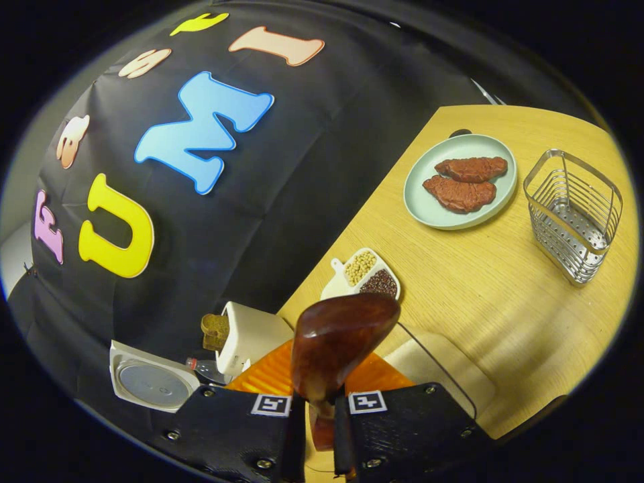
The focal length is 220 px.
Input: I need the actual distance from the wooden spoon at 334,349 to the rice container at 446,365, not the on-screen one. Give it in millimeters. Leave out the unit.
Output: 203
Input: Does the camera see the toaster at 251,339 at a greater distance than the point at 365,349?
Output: Yes
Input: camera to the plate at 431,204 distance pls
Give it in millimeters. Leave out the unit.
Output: 313
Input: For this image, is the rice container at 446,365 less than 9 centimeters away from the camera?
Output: No
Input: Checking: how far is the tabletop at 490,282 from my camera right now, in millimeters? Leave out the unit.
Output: 189
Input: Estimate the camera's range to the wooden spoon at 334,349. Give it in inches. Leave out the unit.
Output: 2.4
